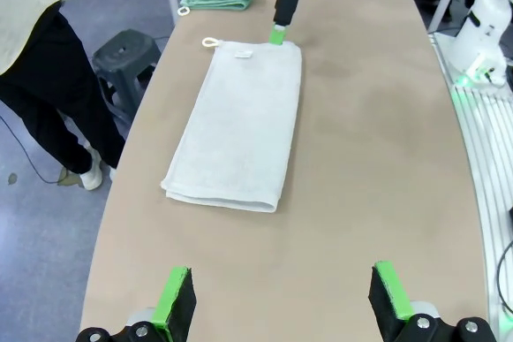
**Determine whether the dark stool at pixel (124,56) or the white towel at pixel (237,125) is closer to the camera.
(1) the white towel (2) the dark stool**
(1)

